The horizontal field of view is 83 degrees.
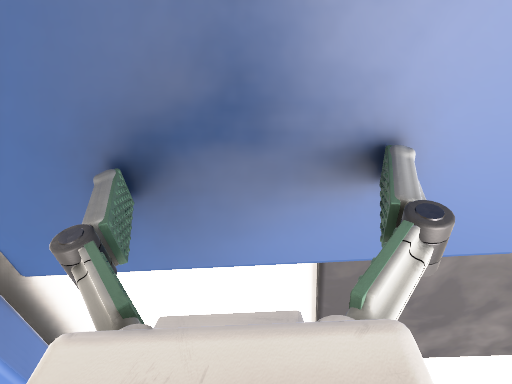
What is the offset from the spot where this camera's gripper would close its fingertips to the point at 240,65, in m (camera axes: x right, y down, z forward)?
(-0.004, -0.048, -0.028)

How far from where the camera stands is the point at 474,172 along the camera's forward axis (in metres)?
0.158

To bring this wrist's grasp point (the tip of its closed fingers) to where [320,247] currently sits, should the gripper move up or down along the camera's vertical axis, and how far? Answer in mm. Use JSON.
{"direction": "down", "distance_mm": 46}

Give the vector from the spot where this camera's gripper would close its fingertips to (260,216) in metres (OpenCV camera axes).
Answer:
(0.006, 0.024, 0.022)

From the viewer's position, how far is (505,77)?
0.130 m

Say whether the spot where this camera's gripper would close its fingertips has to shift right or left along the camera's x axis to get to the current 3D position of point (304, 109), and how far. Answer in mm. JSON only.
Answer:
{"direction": "right", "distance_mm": 26}

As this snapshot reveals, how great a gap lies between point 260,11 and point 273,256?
0.144 m

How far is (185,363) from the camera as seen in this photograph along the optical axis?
0.055 m

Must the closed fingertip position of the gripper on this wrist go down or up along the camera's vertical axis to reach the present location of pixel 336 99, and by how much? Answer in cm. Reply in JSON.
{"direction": "up", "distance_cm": 3.5}

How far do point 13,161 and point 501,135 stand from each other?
10.25 inches

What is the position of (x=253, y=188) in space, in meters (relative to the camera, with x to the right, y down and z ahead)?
(-0.001, -0.002, 0.168)

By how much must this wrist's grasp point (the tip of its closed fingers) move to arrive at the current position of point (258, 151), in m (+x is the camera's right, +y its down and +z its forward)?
(0.004, -0.013, -0.004)

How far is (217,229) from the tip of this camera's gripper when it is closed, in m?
0.049

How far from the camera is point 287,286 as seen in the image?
29.3cm

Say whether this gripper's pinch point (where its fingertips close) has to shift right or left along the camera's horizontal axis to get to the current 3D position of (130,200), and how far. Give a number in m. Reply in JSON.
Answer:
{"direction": "left", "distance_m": 0.068}

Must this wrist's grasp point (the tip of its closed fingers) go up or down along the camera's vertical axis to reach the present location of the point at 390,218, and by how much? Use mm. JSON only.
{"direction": "down", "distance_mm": 19}

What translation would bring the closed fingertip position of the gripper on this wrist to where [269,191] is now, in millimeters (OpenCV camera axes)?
(11, 9, 11)

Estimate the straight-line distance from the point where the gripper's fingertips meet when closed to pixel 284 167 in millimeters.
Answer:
19

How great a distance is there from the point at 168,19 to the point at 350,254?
0.561ft

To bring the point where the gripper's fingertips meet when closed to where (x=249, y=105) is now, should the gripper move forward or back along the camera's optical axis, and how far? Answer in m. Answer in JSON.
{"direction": "back", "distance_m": 0.018}
